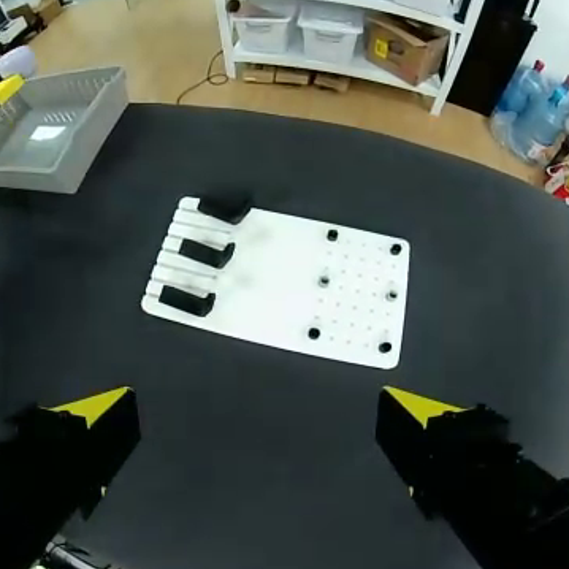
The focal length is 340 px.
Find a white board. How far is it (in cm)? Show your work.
Position in the image: (290, 282)
Edges: (158, 256), (404, 305)
Apparent size = sqrt((404 - 158)^2 + (305 - 256)^2) = 251 px
Actual size: about 29.4 cm
Depth = focal length * actual size / apparent size = 340 * 29.4 / 251 = 39.8 cm
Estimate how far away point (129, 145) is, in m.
0.475
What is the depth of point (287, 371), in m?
0.347
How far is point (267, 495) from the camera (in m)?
0.299
